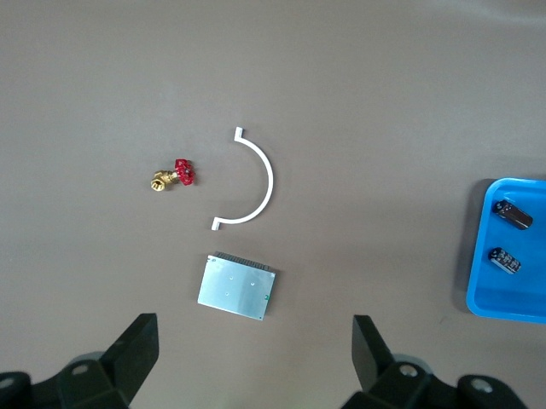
- depth to the little red valve located at 175,175: 0.614 meters
- lens-to-grey metal box located at 236,285 distance: 0.623 meters
- the point at 119,103 distance from lens: 0.625 meters
- 3D distance between the grey metal box located at 236,285 and the little red valve located at 175,175: 0.237 meters
